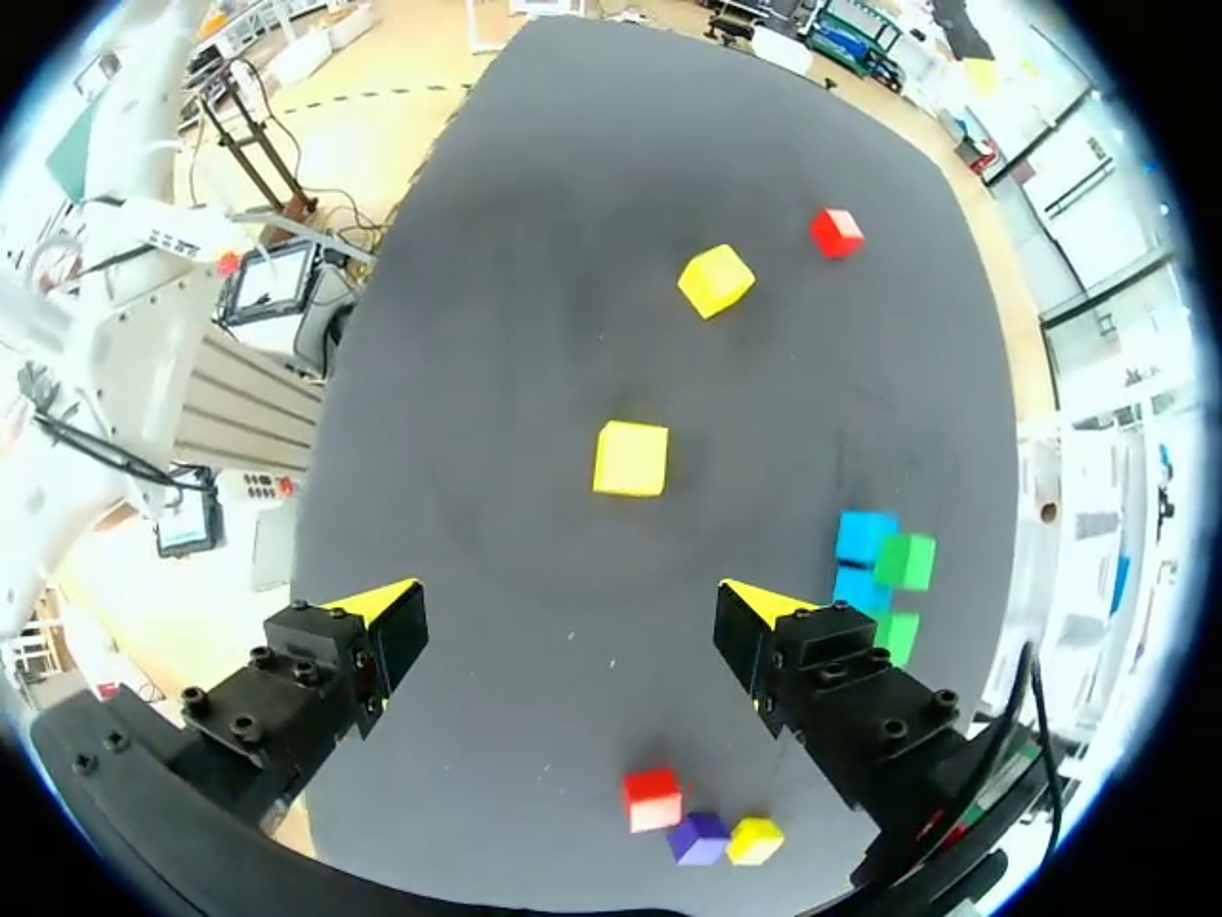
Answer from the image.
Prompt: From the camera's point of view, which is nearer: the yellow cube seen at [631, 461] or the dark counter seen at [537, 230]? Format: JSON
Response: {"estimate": "yellow cube"}

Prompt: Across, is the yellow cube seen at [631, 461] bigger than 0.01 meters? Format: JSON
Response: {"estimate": true}

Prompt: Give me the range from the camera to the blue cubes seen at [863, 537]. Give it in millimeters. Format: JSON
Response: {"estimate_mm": 200}

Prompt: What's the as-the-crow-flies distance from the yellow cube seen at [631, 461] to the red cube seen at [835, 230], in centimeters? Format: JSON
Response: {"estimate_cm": 25.0}

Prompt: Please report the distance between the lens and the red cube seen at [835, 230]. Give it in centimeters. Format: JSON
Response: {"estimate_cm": 23.6}

